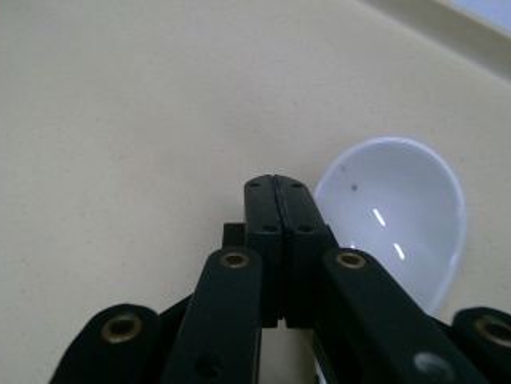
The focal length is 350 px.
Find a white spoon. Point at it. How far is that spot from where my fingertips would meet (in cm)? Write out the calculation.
Where the fingertips would meet: pixel (269, 212), depth ≈ 11.2 cm
White spoon: pixel (401, 216), depth ≈ 11.8 cm
Ahead = object depth - fingertip depth = 11.8 - 11.2 = 0.6 cm
Right of the fingertips ≈ 4.6 cm
Down from the fingertips ≈ 0.2 cm
Distance = sqrt(ahead^2 + right^2 + down^2) = sqrt(0.6^2 + 4.6^2 + 0.2^2) = 4.6 cm
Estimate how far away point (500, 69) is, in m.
0.14
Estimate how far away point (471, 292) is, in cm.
10.7
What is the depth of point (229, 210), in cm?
12.2
